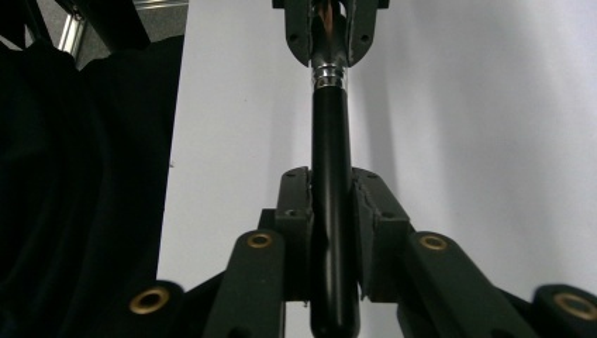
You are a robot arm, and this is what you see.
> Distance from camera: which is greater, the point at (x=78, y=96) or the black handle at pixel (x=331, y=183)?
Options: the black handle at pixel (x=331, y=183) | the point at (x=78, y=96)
the point at (x=78, y=96)
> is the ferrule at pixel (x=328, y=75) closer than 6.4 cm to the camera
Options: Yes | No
No
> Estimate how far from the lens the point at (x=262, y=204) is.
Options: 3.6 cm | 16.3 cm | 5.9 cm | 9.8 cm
16.3 cm
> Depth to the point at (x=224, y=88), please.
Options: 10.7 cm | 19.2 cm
19.2 cm
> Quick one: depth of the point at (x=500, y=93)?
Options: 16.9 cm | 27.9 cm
16.9 cm
